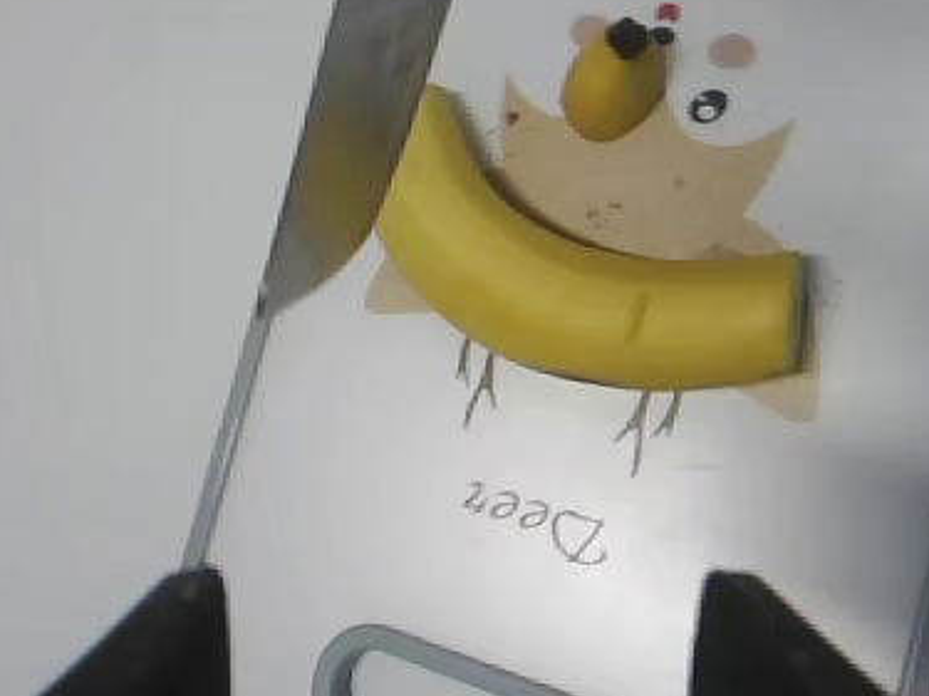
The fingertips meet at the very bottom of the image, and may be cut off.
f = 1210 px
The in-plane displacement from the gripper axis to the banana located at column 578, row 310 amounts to 0.03m right and 0.03m down.
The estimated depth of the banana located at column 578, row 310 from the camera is 0.32m.
